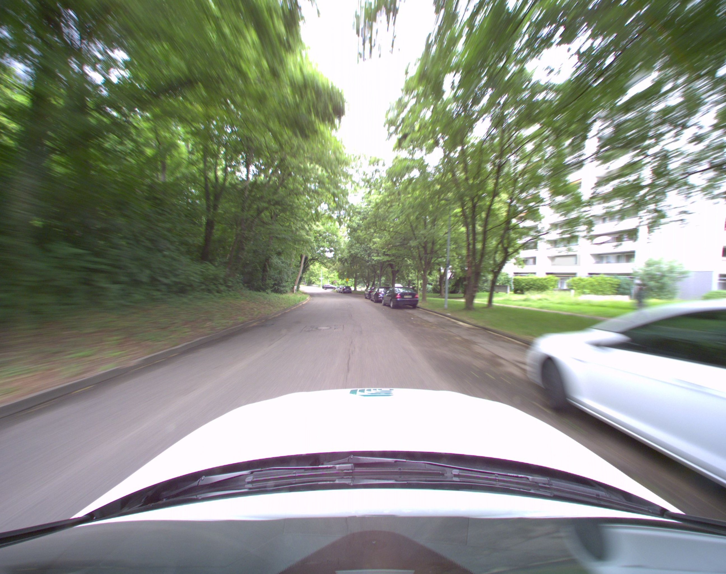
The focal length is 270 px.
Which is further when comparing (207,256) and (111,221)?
(207,256)

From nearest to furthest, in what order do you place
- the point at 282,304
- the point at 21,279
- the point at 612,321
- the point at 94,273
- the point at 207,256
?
the point at 612,321 → the point at 21,279 → the point at 94,273 → the point at 207,256 → the point at 282,304

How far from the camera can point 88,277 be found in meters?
7.42

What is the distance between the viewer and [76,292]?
6.49 m

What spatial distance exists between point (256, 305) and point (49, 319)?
33.2ft

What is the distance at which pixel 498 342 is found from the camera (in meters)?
6.99

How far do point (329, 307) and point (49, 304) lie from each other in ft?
47.0

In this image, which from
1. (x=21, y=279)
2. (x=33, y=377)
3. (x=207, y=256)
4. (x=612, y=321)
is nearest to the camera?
(x=612, y=321)

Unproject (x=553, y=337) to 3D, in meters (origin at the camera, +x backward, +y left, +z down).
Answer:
(-3.44, -2.35, 0.65)

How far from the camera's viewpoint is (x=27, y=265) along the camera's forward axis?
558cm

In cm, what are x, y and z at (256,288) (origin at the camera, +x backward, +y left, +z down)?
(-2833, 1160, 30)

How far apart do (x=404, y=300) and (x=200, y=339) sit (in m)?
11.8

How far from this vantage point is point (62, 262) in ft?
20.5

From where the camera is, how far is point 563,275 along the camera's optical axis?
129 ft

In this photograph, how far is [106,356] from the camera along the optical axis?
5153 millimetres

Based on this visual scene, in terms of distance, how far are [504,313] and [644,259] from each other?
32.4 m

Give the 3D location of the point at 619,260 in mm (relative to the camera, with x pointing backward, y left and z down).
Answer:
(-35411, -32850, -3192)

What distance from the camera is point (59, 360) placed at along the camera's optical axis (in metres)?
4.61

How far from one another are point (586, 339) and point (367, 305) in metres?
17.9

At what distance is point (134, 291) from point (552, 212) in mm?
19768

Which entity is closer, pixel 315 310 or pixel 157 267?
pixel 157 267

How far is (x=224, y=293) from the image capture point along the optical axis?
14289 millimetres

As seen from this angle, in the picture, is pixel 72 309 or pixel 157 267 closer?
pixel 72 309
